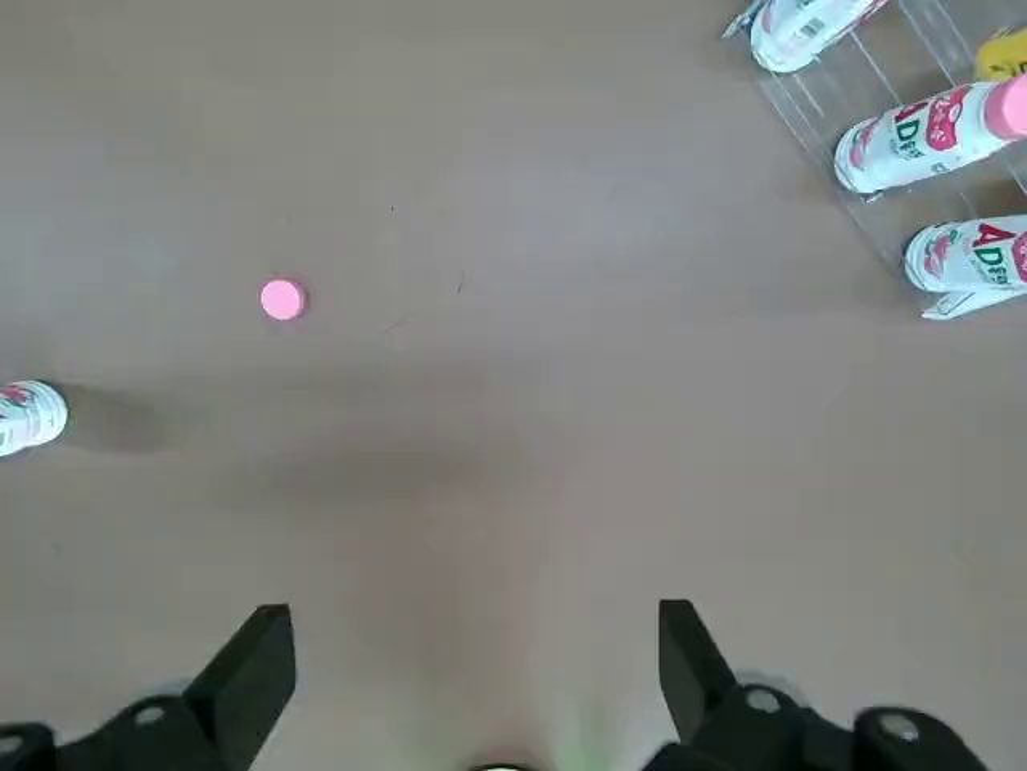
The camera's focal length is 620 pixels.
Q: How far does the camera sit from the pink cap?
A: 609 mm
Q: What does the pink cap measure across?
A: 45 mm
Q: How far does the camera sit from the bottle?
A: 588 mm
